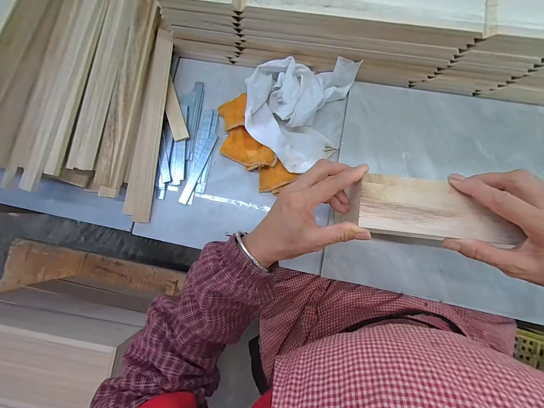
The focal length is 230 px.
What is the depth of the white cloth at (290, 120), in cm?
33.0
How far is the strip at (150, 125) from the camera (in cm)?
33.6
